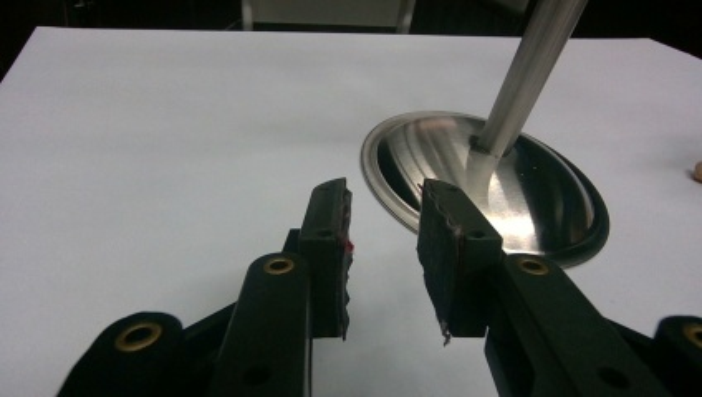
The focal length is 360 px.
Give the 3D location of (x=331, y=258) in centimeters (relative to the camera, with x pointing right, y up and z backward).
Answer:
(-0.4, -1.2, -7.5)

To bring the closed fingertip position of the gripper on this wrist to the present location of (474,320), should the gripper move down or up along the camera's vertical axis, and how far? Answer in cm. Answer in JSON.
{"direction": "down", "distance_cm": 2.6}

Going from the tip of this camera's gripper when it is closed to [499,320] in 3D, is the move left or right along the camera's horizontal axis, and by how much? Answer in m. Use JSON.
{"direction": "right", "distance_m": 0.020}

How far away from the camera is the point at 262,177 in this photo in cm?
19.4

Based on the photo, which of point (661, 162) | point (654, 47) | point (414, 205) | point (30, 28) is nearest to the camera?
point (414, 205)

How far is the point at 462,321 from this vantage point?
0.083 m

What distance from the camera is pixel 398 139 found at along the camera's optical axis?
23.5 cm

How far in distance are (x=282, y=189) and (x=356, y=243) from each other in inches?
2.02

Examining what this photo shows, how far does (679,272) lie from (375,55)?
28.8 cm

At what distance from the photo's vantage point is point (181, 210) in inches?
6.61

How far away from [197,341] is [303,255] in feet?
0.081

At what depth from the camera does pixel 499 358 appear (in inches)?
2.83

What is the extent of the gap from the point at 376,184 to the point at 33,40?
0.298 m

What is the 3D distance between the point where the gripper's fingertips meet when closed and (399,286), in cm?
5.5

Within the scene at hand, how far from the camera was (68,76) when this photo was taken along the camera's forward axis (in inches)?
9.69

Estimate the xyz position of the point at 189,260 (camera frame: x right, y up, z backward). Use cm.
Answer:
(-6.7, -2.5, -14.8)

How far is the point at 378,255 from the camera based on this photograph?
16.4 cm

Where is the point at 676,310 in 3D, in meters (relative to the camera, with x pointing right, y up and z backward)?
(0.149, -0.051, -0.163)

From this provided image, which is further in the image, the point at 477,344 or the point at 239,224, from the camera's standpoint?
the point at 239,224

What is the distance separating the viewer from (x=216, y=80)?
0.893 ft

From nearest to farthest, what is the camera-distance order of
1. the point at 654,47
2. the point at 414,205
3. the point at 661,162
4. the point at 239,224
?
the point at 239,224
the point at 414,205
the point at 661,162
the point at 654,47

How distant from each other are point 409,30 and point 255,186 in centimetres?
182.7

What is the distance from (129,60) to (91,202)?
0.166 m

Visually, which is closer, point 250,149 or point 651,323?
point 651,323

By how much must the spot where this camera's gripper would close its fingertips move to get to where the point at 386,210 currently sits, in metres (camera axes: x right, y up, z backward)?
(0.009, -0.004, -0.076)

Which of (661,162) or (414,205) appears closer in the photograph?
(414,205)

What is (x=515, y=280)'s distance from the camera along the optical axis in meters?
0.068
